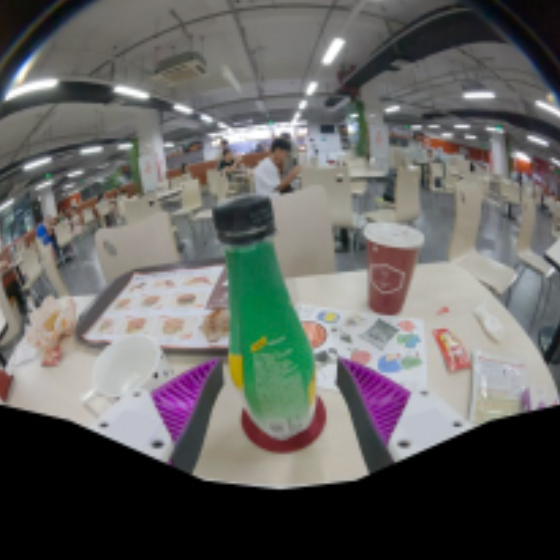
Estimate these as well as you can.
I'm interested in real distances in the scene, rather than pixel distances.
Distance between the spot at pixel column 120, row 294 and the spot at pixel column 335, row 199 please -> The distance is about 1449 millimetres.
Distance between the spot at pixel column 224, row 308 and the spot at pixel column 479, row 294 please -> The distance is about 484 millimetres.
Distance between the spot at pixel column 140, row 188 and the spot at pixel column 273, row 164 please -> The distance is about 5912 millimetres.
What's the camera's distance to the spot at pixel column 120, row 294? -> Close to 476 millimetres.
How far is the spot at pixel column 224, row 308 from where the picture was taken? -> Maybe 389 millimetres.
